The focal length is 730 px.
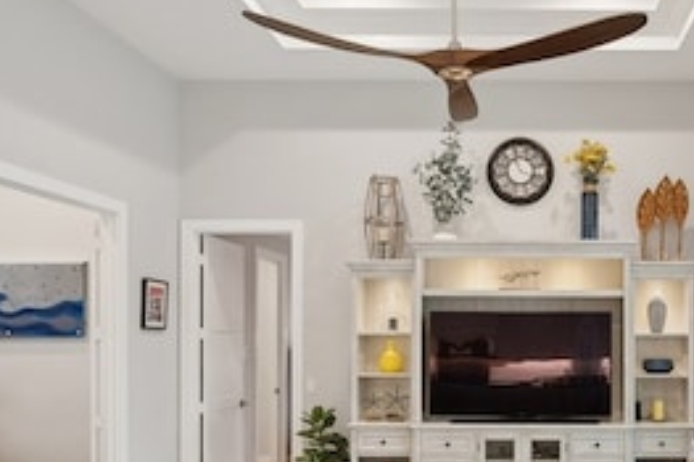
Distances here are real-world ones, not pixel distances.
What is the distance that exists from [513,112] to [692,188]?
58.2 inches

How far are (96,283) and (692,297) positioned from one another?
4027 mm

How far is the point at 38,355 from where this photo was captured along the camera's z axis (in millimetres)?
6069

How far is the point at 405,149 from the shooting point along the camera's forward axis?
577cm

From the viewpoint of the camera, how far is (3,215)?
6.24 m

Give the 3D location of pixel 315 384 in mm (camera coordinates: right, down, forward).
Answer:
(-202, 1193, 5776)

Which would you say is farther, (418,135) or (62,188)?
(418,135)

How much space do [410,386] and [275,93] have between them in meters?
2.46

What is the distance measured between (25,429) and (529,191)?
4.10 meters

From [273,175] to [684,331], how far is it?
333cm

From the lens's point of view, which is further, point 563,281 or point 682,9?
point 563,281

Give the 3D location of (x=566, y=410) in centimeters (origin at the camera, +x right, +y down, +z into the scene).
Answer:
(156, 128, 495)

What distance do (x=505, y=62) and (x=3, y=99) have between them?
2777 millimetres

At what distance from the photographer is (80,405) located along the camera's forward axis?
234 inches

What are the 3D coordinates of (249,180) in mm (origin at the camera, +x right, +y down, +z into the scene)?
(-657, -343, 6092)

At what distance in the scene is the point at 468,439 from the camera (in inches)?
196

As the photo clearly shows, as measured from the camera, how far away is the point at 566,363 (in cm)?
503

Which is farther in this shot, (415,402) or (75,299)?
(75,299)

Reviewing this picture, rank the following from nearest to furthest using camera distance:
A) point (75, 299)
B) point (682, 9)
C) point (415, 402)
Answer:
point (682, 9) < point (415, 402) < point (75, 299)

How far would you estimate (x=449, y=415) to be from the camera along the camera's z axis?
517 cm

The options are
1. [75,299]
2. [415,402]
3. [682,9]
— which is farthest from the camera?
[75,299]

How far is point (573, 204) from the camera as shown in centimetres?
537

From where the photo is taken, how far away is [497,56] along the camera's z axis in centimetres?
278
